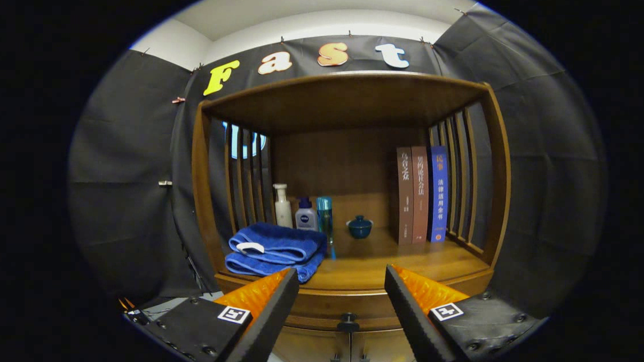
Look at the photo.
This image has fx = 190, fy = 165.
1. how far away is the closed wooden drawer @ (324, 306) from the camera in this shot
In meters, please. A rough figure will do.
0.24m
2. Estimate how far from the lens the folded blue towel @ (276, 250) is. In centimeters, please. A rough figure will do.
32cm
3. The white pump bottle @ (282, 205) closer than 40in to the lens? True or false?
true
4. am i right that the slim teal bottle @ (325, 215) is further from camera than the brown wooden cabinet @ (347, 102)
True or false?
true
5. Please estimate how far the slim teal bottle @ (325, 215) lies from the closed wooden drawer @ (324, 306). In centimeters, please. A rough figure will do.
26cm
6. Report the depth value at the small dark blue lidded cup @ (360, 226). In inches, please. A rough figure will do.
18in
